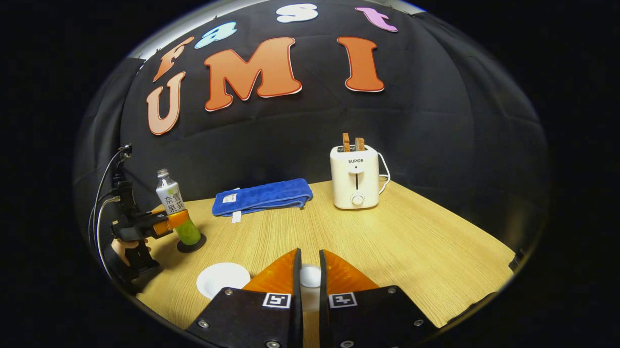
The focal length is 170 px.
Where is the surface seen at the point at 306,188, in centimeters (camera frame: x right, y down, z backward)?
(-1.3, 6.2, -60.9)

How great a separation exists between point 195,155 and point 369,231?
2.356 ft

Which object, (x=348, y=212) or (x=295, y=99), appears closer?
(x=348, y=212)

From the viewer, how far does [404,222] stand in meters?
0.309

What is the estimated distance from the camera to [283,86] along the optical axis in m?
0.514

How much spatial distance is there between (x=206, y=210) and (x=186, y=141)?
0.353 meters

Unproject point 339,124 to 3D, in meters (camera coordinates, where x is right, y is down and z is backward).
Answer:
(0.116, -0.217, -0.595)

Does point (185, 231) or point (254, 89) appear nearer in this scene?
point (185, 231)

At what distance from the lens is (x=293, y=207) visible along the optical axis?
497 millimetres

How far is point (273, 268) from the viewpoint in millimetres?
102

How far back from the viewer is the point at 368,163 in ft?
1.245

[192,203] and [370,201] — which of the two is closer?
[370,201]

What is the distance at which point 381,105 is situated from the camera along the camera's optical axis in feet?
1.853

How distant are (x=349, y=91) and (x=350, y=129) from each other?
17.8 centimetres

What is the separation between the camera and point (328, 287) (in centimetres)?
7.7

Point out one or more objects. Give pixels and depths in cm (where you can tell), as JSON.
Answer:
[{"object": "towel", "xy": [261, 196], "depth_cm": 55.7}, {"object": "table", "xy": [412, 246], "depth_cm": 22.1}, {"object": "lid", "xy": [310, 276]}, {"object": "toaster", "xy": [354, 179], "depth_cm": 39.6}]

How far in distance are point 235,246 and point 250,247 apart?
39mm

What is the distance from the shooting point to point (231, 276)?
153 mm
